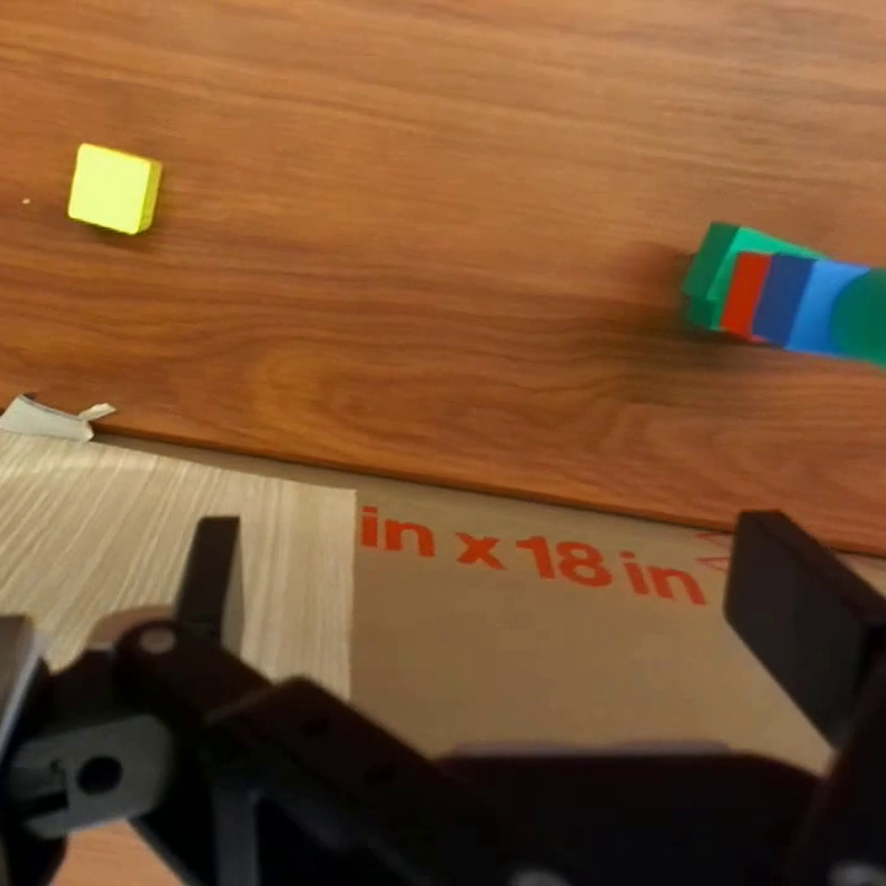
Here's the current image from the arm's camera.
**Question:** right or left: where does the yellow block at x=117, y=176 have to go to get to the blue block at x=833, y=275?
(A) right
(B) left
**Answer:** A

**Question:** To bring the yellow block at x=117, y=176 to the green block at x=729, y=238, should the robot move it toward the left or the right side of the image?
(A) left
(B) right
**Answer:** B

**Question:** Looking at the gripper camera image, is the yellow block at x=117, y=176 narrower than 20 millimetres?
(A) No
(B) Yes
**Answer:** A

